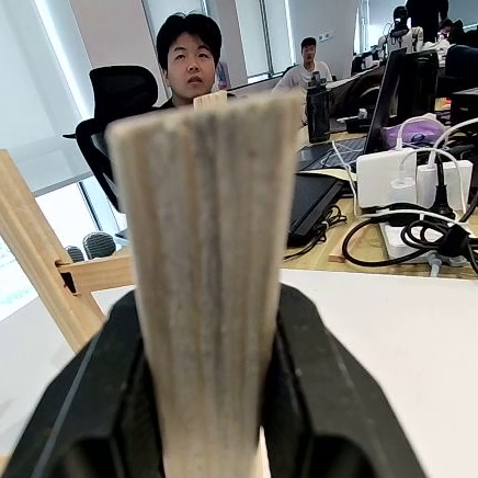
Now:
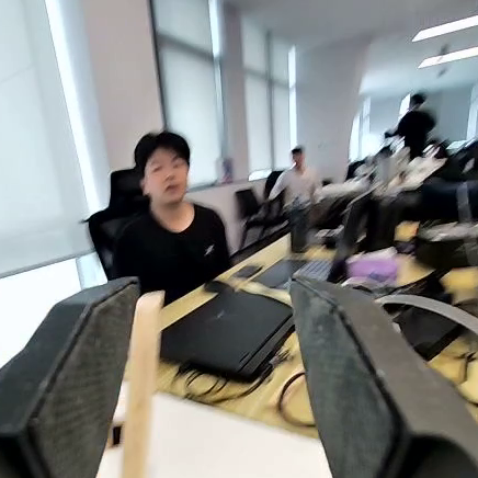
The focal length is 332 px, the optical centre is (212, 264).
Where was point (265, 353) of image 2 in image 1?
[315, 217]
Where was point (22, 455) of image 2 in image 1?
on the gripper
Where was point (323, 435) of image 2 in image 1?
on the gripper
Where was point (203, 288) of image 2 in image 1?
hidden
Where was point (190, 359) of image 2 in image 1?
hidden
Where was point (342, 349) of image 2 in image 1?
on the gripper
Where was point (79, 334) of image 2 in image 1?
on the gripper
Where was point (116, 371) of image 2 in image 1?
on the gripper
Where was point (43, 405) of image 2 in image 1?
on the gripper
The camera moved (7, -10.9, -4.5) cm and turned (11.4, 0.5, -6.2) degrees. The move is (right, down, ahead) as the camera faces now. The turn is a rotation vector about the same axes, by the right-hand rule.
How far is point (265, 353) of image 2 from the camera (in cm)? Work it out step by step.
Match in image 1: (315, 217)
Lens distortion: small
Corrected for the turn = (315, 217) rotated by (-11.4, -0.5, 6.2) degrees = (312, 294)
Parallax in y = 294 − 353 = -59 px
Pixels from centre = 294 − 264 = 30 px
Depth = (focal length × move down − pixels from centre × move ahead) ÷ parallax = (332 × (-10.9) − 30 × (-4.5)) ÷ (-59) = (-3618.8 − (-135)) ÷ (-59) = -3483.8 ÷ (-59) = 59.0 cm
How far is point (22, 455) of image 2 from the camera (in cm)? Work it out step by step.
Match in image 1: it moves with the camera, so can't triangulate
Estimated depth ≈ 5.2 cm
